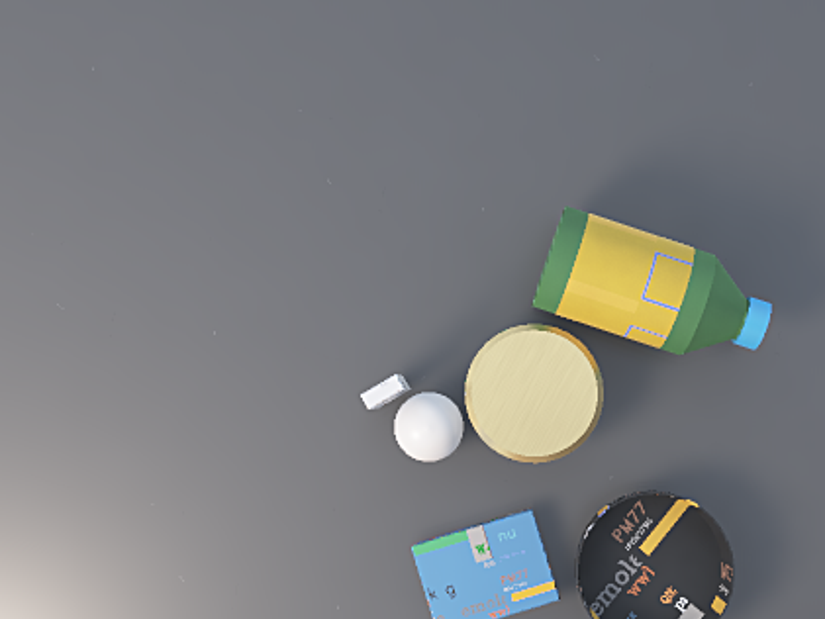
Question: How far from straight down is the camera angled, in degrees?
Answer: 5°.

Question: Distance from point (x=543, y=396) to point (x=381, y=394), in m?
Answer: 0.103 m.

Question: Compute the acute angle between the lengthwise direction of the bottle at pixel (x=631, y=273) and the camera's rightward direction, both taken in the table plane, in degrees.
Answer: 19°.

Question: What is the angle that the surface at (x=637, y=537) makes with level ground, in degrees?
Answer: 0°.

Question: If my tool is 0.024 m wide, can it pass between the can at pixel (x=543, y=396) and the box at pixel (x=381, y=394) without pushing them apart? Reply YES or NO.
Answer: YES.

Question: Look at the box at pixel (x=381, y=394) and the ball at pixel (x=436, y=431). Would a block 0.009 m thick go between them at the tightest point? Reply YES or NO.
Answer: NO.

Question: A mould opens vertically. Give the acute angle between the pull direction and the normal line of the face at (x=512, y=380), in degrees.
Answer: 0°.

